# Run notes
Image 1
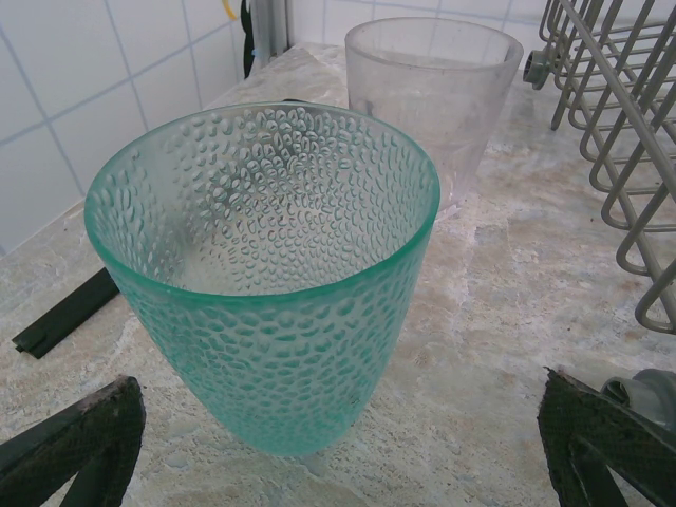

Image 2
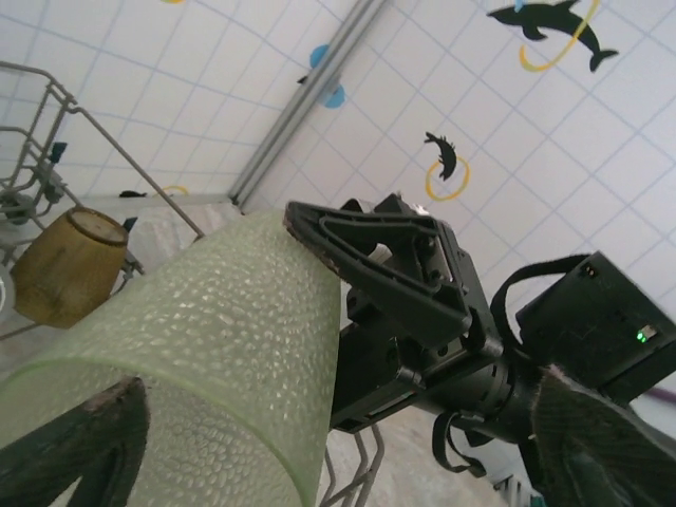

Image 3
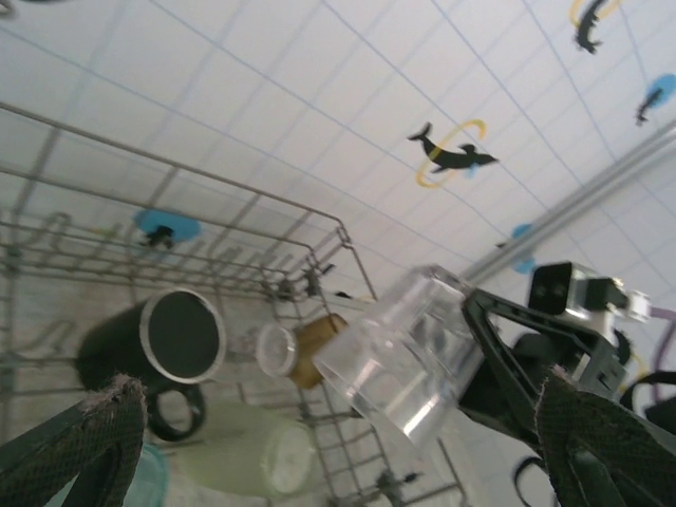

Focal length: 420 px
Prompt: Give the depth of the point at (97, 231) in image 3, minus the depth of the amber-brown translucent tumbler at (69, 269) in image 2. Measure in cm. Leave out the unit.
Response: 20.9

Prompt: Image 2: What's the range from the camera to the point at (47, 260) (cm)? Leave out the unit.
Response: 30.8

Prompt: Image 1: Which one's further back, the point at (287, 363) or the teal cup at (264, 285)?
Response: teal cup at (264, 285)

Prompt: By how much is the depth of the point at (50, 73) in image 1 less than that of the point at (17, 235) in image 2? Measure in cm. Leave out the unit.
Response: 14.9

